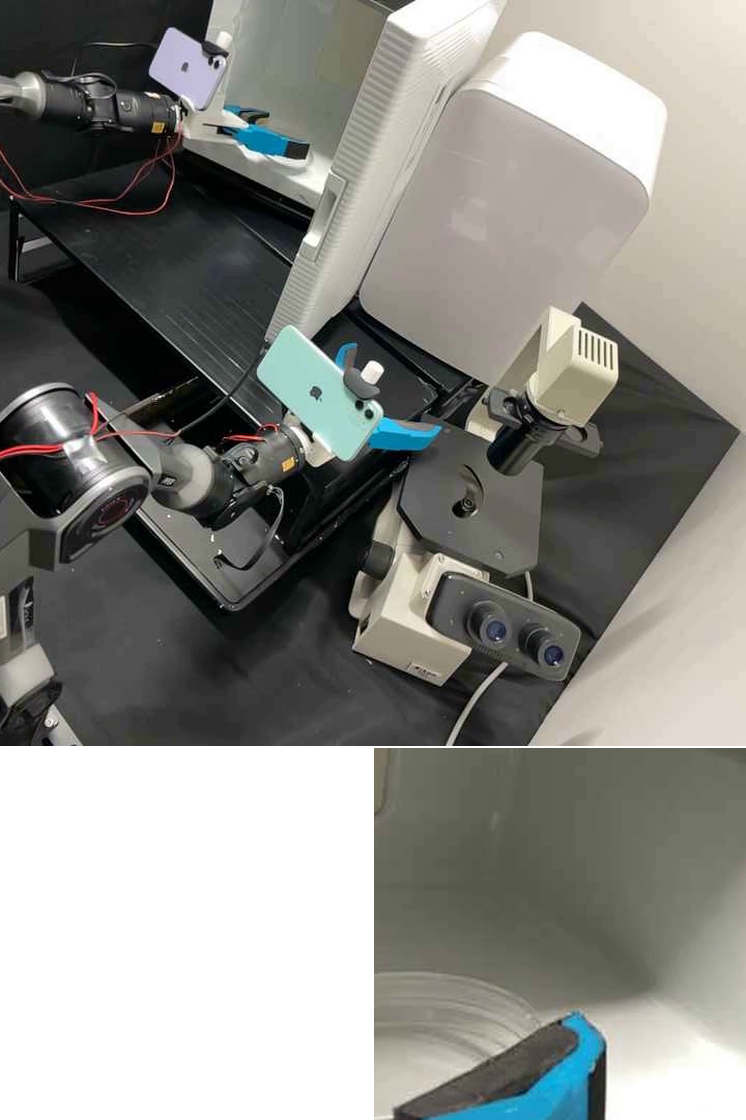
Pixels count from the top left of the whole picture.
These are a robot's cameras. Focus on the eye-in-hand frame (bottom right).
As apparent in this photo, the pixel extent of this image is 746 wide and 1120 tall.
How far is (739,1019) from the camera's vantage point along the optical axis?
32.6 cm

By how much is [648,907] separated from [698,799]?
68 millimetres

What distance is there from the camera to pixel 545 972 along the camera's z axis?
1.230 feet

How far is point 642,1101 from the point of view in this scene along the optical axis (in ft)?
0.88

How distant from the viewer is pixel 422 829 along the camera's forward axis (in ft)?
1.48

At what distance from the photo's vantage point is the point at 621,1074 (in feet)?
0.94

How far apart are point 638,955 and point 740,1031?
0.08 m

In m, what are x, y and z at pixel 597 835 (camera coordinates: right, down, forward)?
(0.024, -0.062, 0.412)

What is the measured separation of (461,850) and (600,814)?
111 mm

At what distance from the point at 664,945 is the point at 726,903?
0.05 metres

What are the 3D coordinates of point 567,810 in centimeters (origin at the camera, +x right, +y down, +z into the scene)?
(0.5, -8.1, 43.3)

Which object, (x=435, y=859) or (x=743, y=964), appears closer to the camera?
(x=743, y=964)

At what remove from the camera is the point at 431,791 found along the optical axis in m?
0.44

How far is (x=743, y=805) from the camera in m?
0.32

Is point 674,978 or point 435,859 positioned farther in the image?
point 435,859

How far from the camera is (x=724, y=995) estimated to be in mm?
334

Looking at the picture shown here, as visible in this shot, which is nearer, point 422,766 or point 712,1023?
point 712,1023
